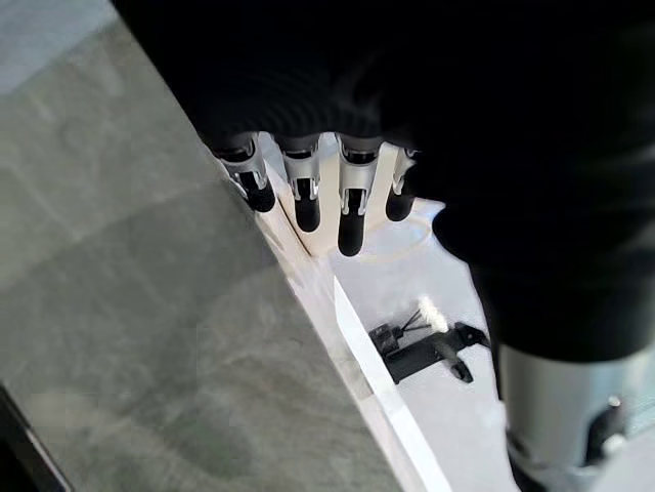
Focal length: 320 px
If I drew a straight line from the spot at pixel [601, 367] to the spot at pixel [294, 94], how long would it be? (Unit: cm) 8.3
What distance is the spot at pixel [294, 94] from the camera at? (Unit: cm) 6.5
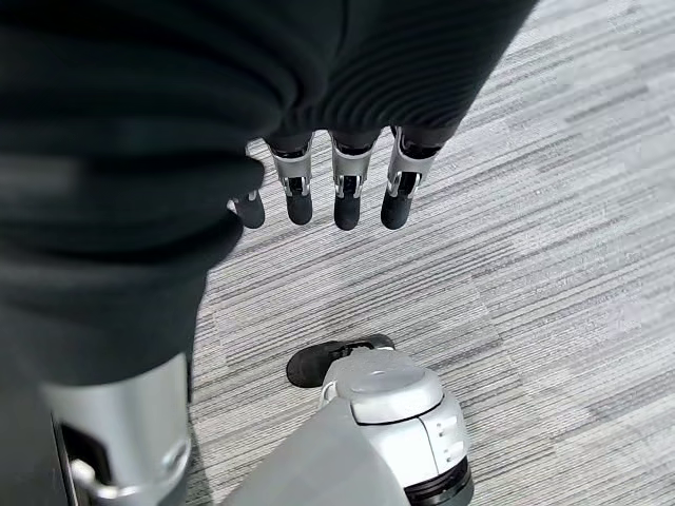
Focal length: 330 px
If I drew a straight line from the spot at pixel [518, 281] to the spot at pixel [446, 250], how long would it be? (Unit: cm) 11.9
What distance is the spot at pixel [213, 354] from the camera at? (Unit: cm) 56.7
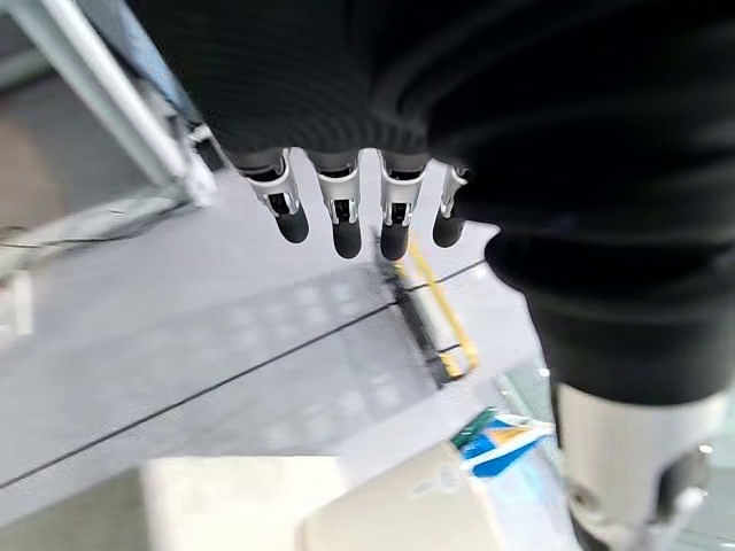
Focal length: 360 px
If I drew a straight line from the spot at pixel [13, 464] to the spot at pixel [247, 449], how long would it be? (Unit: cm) 34.5
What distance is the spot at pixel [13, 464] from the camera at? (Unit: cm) 52.2
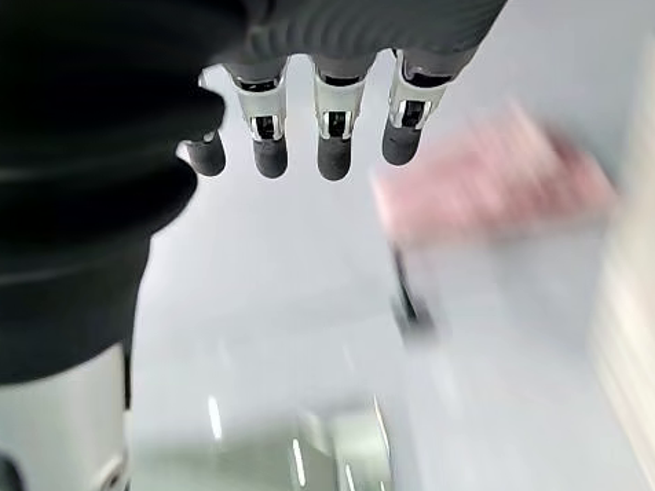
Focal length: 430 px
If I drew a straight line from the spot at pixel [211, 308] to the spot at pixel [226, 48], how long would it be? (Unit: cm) 93.0
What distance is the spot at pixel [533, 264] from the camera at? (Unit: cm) 71.5
